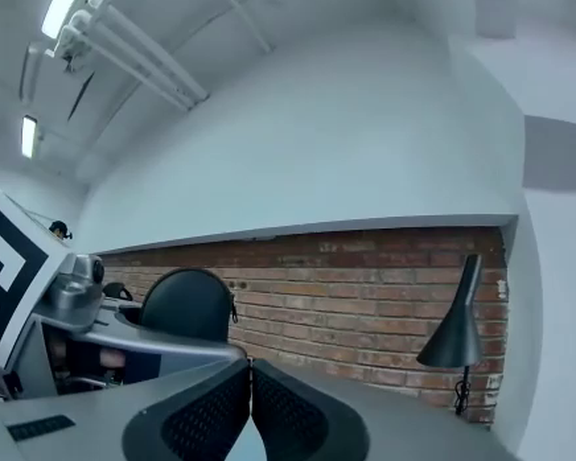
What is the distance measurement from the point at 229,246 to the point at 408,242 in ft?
2.738

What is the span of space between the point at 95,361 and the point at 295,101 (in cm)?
133.3

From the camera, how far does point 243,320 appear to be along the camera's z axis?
0.847 metres

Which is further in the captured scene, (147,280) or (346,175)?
(147,280)

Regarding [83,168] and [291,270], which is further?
[83,168]

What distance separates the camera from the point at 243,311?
0.866 m

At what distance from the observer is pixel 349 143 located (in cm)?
84.2

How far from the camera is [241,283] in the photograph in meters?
0.930

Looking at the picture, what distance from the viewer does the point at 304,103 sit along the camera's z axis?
1.059 m

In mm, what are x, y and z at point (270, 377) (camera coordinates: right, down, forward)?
(-6, 66, 76)

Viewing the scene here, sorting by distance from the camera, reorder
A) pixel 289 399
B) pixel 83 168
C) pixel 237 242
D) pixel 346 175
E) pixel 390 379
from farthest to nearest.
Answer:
pixel 83 168
pixel 237 242
pixel 346 175
pixel 390 379
pixel 289 399

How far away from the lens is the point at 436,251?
0.660m

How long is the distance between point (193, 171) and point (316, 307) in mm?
1159

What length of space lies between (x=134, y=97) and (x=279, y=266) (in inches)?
98.11

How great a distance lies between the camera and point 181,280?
0.119m

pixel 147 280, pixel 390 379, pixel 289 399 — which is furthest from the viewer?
pixel 147 280

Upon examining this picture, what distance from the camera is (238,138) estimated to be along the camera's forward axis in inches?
46.93

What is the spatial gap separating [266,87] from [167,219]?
1.144 meters

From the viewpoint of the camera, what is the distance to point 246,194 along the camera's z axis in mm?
979

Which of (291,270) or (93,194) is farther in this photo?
(93,194)

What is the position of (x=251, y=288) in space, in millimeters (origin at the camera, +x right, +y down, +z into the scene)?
(-166, 269, 894)

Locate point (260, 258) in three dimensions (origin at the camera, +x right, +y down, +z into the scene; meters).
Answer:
(-0.127, 0.130, 0.936)

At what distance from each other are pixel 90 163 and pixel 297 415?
4289mm
